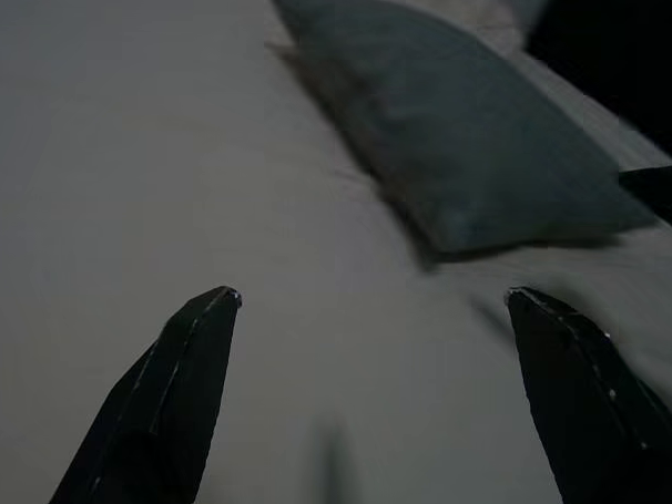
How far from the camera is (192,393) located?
79mm

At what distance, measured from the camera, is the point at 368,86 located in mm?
376

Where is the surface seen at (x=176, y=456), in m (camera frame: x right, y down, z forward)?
(-0.026, 0.033, 0.072)

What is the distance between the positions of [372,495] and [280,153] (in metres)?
0.26

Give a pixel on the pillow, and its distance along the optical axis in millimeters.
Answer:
(468, 132), 325 millimeters

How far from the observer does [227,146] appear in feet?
1.16

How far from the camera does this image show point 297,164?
1.162 feet

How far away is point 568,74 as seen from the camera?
92.4 centimetres

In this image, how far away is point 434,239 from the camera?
1.036 ft

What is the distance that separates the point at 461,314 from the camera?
274mm

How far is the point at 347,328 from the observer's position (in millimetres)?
241

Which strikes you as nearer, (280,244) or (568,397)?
(568,397)

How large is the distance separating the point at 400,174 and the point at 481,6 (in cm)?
72.0

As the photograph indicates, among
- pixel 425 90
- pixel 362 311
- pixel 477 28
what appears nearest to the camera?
pixel 362 311

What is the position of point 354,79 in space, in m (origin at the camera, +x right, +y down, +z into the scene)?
(0.016, -0.150, 0.391)

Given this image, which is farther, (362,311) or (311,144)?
(311,144)

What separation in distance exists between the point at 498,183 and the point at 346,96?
0.16 metres
